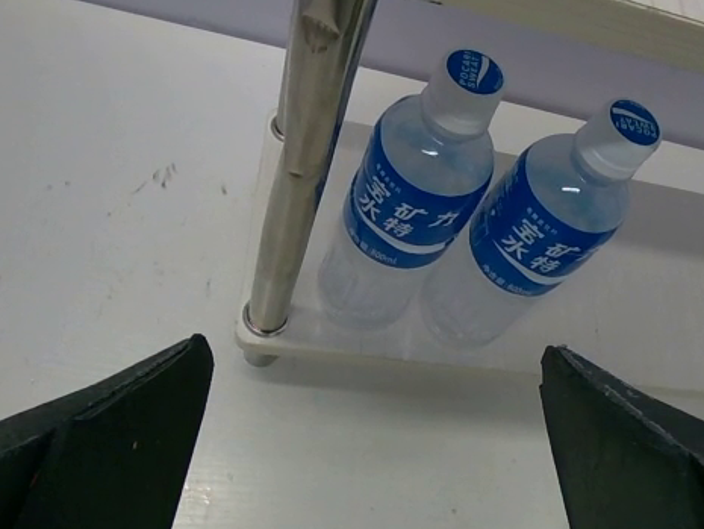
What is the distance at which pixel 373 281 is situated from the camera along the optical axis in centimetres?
34.4

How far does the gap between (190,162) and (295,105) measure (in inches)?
12.90

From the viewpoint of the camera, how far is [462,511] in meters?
0.422

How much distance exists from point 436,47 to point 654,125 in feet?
1.205

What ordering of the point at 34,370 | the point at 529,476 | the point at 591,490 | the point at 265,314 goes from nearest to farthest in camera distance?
the point at 591,490 → the point at 265,314 → the point at 34,370 → the point at 529,476

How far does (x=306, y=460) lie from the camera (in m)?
0.418

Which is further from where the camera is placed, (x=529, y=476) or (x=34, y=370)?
(x=529, y=476)

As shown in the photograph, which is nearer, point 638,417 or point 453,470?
point 638,417

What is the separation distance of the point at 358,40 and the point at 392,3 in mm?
397

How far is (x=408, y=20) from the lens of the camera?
1.830ft

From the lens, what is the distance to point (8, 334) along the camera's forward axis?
16.50 inches

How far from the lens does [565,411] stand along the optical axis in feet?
0.413

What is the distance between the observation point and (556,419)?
0.435ft

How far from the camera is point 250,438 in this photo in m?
0.417

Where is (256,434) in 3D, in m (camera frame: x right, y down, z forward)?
(-0.067, 0.120, 0.420)

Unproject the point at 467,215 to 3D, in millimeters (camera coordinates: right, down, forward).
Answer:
(57, -24, 289)

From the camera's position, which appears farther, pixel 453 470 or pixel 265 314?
pixel 453 470

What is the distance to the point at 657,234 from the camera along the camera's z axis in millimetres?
500

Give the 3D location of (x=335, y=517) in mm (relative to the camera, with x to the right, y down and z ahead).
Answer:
(-11, 174, 404)

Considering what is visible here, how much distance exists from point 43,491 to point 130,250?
405mm

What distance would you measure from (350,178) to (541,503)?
28.8cm

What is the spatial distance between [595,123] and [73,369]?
364mm

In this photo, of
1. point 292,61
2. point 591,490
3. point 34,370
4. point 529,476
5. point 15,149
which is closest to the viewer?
point 591,490
